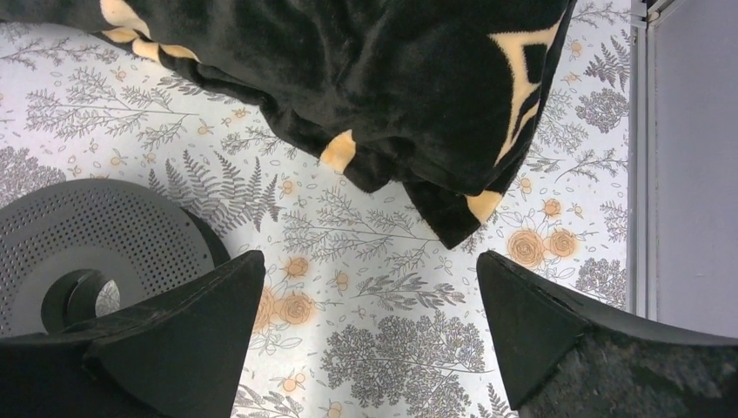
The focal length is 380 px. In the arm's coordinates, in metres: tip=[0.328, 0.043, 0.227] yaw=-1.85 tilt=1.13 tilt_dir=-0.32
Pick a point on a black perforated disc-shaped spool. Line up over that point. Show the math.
Black perforated disc-shaped spool: pixel (93, 231)
Where the gripper would land: (354, 289)
Error right in the image ≈ -0.207 m
Error up in the image ≈ 0.040 m
Image right, in the arm's axes = (cos(yaw), sin(yaw)) = (cos(-1.85), sin(-1.85)) = (-0.276, -0.961)
Image up, in the arm's axes = (-sin(yaw), cos(yaw)) = (0.961, -0.276)
Move = error right × image right + error up × image up = -0.207 × (-0.276, -0.961) + 0.040 × (0.961, -0.276) = (0.096, 0.188) m
New position = tip + move = (0.328, 0.043) + (0.096, 0.188) = (0.424, 0.231) m
Length of the move = √(0.096² + 0.188²) = 0.211 m
Lined up before the move (within 0.02 m)? 0.211 ≥ 0.02, so no
